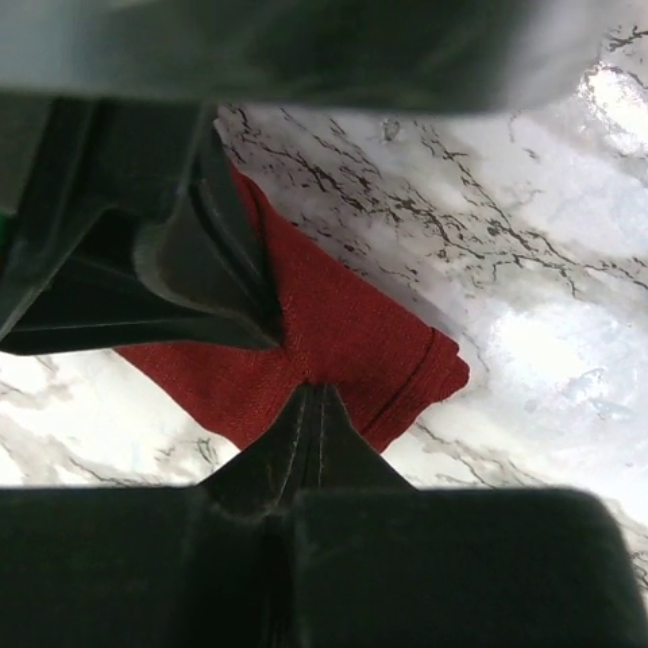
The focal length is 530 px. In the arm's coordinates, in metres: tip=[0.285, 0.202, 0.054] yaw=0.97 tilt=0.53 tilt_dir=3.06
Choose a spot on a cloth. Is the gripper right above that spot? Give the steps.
Cloth: pixel (351, 338)
Going straight down, the gripper lands at: (353, 337)
Gap right in the picture ≈ 0.008 m
Gap up in the picture ≈ 0.015 m
Picture right, in the arm's axes = (cos(yaw), sin(yaw)) = (cos(0.97), sin(0.97)) = (0.565, 0.825)
Picture up, in the arm's axes = (-sin(yaw), cos(yaw)) = (-0.825, 0.565)
Move = gap right * picture right + gap up * picture up = 0.008 * (0.565, 0.825) + 0.015 * (-0.825, 0.565) = (-0.008, 0.015) m
Target = tip + move = (0.285, 0.202) + (-0.008, 0.015) = (0.277, 0.217) m
Distance to move = sqrt((-0.008)^2 + 0.015^2) = 0.017 m
Lined up (within 0.02 m)? 0.017 < 0.02, so yes
